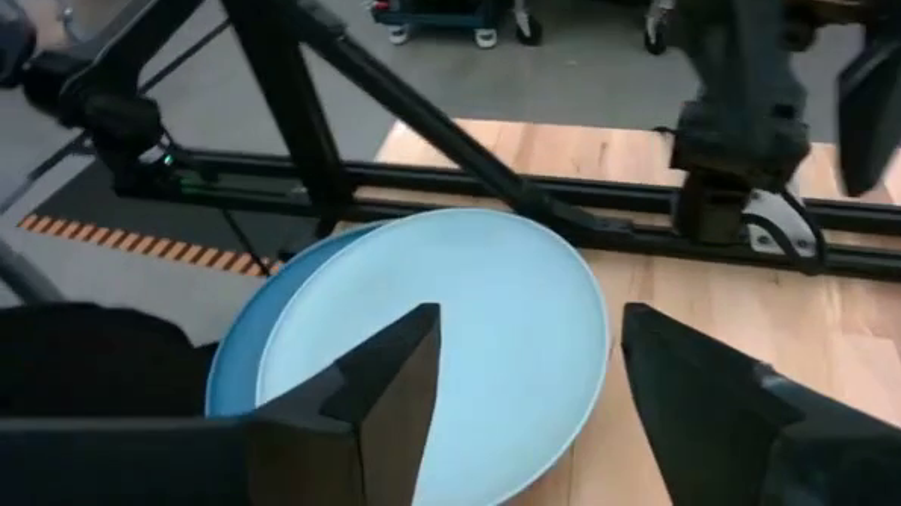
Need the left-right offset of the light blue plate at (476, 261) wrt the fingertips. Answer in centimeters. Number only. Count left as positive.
2.1

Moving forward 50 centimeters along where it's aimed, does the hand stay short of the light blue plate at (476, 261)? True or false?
false

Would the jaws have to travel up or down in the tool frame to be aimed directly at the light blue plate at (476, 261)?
down

